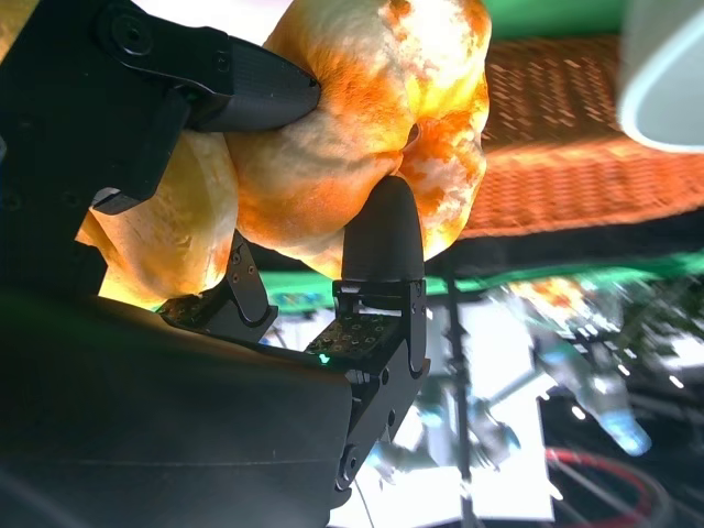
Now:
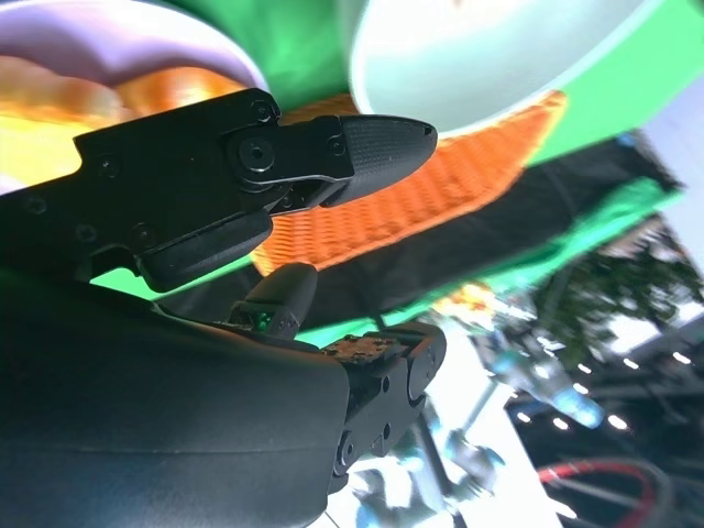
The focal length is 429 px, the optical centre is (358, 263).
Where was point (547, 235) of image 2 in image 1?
[673, 250]
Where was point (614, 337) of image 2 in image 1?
[674, 355]
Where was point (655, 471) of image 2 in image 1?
[659, 490]
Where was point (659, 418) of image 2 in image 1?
[686, 444]
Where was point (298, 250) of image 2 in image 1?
hidden
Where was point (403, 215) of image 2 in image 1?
[540, 205]
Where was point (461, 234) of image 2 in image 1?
hidden
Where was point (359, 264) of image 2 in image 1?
hidden
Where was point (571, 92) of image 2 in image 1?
out of view
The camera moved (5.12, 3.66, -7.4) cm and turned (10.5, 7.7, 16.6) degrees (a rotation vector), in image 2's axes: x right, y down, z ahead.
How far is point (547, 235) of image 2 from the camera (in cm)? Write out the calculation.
Match in image 1: (673, 250)
Lens distortion: small
With the camera's turn undone = (673, 250) rotated by (-10.5, -7.7, -16.6) degrees = (586, 252)
Parallax in x = 586 - 547 = 39 px
Pixels from centre = 586 - 358 = 228 px
Depth = (focal length * move right - pixels from centre * move ahead) / parallax = (429 * 5.12 - 228 * (-7.4)) / 39 = (2196.48 - (-1687.2)) / 39 = 3883.68 / 39 = 99.6 cm
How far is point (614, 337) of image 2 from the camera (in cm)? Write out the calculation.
Match in image 1: (674, 355)
Lens distortion: small
With the camera's turn undone = (674, 355) rotated by (-10.5, -7.7, -16.6) degrees = (625, 345)
Parallax in x = 625 - 614 = 11 px
Pixels from centre = 625 - 358 = 267 px
Depth = (focal length * move right - pixels from centre * move ahead) / parallax = (429 * 5.12 - 267 * (-7.4)) / 11 = (2196.48 - (-1975.8)) / 11 = 4172.28 / 11 = 379.3 cm
